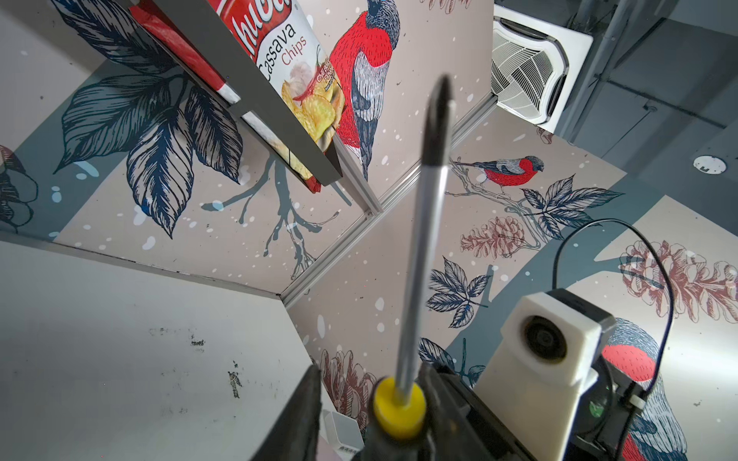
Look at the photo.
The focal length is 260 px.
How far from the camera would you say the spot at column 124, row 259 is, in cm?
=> 47.4 cm or so.
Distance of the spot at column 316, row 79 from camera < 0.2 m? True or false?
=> false
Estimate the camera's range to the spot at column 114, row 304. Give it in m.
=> Around 0.381 m.
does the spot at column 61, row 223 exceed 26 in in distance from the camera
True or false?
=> false
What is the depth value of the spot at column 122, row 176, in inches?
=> Roughly 15.9 in.
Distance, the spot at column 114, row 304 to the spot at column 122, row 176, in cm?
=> Looks like 18.2 cm.
